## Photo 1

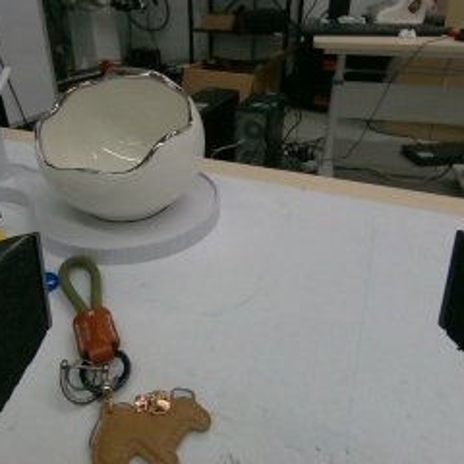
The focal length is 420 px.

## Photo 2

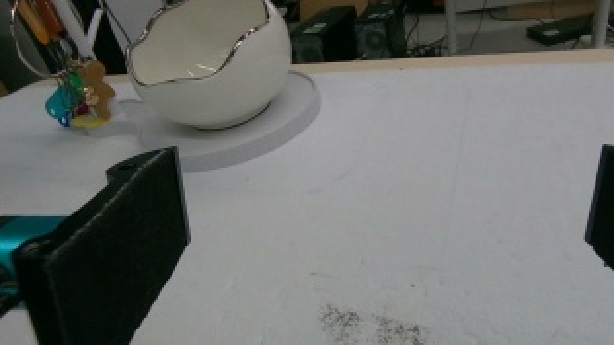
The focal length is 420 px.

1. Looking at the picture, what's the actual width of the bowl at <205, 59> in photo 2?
Probably around 129 millimetres.
